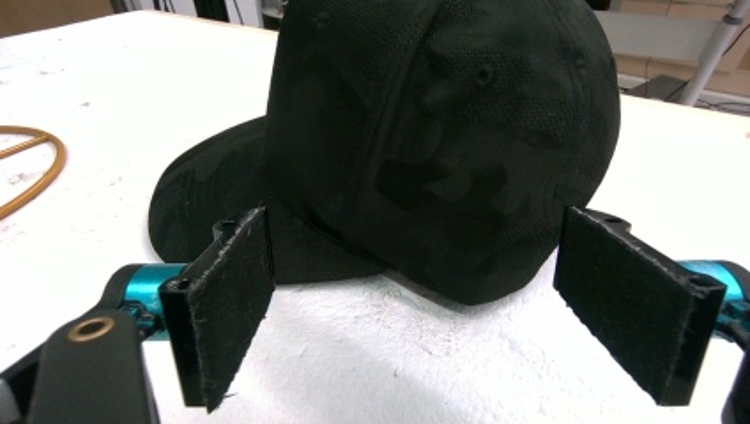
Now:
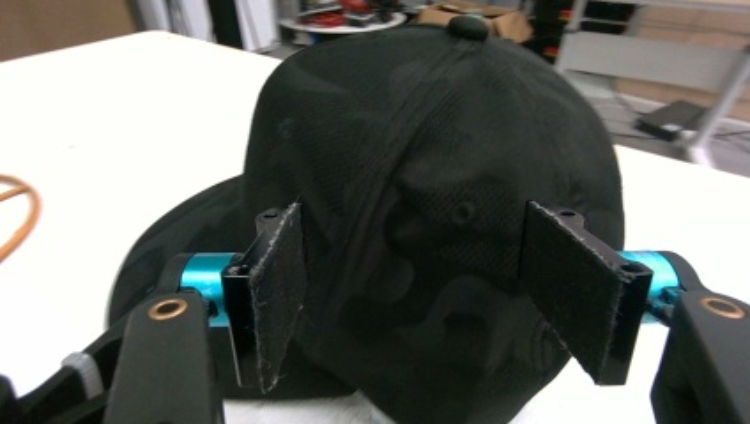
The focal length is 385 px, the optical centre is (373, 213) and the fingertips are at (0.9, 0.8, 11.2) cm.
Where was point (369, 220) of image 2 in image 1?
[404, 83]
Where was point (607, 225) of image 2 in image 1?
[605, 91]
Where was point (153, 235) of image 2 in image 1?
[180, 164]
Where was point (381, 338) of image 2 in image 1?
[414, 196]
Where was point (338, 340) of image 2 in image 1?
[376, 203]
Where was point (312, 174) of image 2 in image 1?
[350, 52]
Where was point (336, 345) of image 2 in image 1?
[374, 209]
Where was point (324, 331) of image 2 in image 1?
[361, 197]
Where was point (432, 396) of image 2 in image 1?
[459, 250]
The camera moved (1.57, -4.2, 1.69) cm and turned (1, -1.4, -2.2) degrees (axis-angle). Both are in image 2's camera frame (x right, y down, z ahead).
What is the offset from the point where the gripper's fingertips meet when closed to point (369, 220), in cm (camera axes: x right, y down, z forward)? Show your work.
Same point in image 1: (404, 83)
Lens distortion: small
With the camera's turn undone = (404, 83) rotated by (-1, 1.4, 2.2) degrees = (418, 92)
Shift in y = 92 − 220 = -128 px
Pixels from centre = 92 − 213 = -121 px
Depth = (focal length × move down − pixels from centre × move ahead) ÷ shift = (385 × (-4.2) − (-121) × 1.69) ÷ (-128) = (-1617 − (-204.49)) ÷ (-128) = -1412.51 ÷ (-128) = 11.0 cm
Right of the camera = (x − centre x) × depth ÷ focal length = (369 − 373) × 11.0 ÷ 385 = -0.1 cm
Down from the camera = (y − centre y) × depth ÷ focal length = (220 − 213) × 11.0 ÷ 385 = 0.2 cm
From the fingertips = (right, down, depth) − fingertips = (-0.1, 0.2, 11.0) − (0.9, 0.8, 11.2) = (-1.0, -0.6, -0.2) cm
Between the fingers? yes
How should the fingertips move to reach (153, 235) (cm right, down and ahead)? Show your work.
Same point in image 1: (180, 164)
Lens distortion: small
With the camera's turn undone = (180, 164) rotated by (-1, 1.4, 2.2) degrees = (194, 164)
Shift in y = 164 − 235 = -71 px
Pixels from centre = 164 − 213 = -49 px
Depth = (focal length × move down − pixels from centre × move ahead) ÷ shift = (385 × (-4.2) − (-49) × 1.69) ÷ (-71) = (-1617 − (-82.81)) ÷ (-71) = -1534.19 ÷ (-71) = 21.6 cm
Right of the camera = (x − centre x) × depth ÷ focal length = (153 − 373) × 21.6 ÷ 385 = -12.3 cm
Down from the camera = (y − centre y) × depth ÷ focal length = (235 − 213) × 21.6 ÷ 385 = 1.2 cm
From the fingertips = (right, down, depth) − fingertips = (-12.3, 1.2, 21.6) − (0.9, 0.8, 11.2) = (-13.2, 0.4, 10.4) cm
Between the fingers? no
